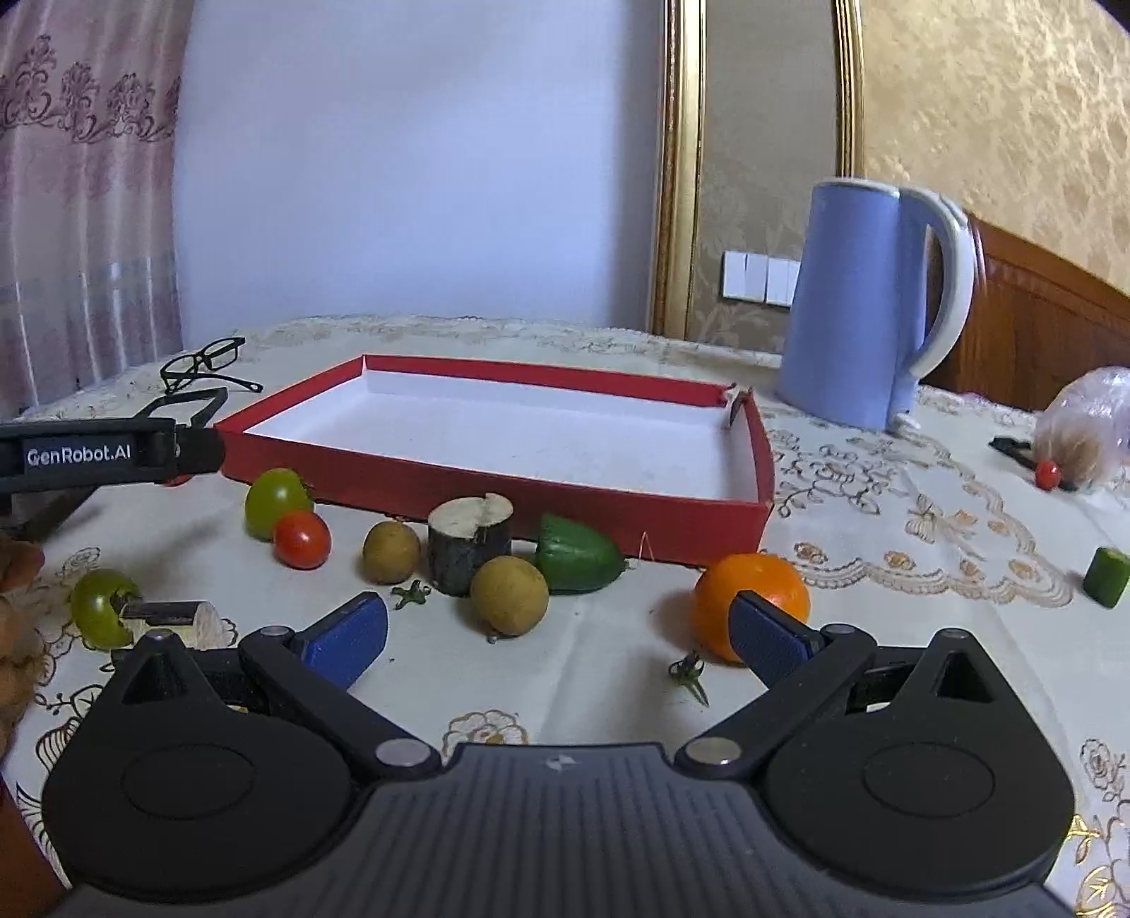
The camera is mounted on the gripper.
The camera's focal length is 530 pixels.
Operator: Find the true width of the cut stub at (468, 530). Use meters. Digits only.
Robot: 0.033
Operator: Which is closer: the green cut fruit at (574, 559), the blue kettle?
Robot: green cut fruit
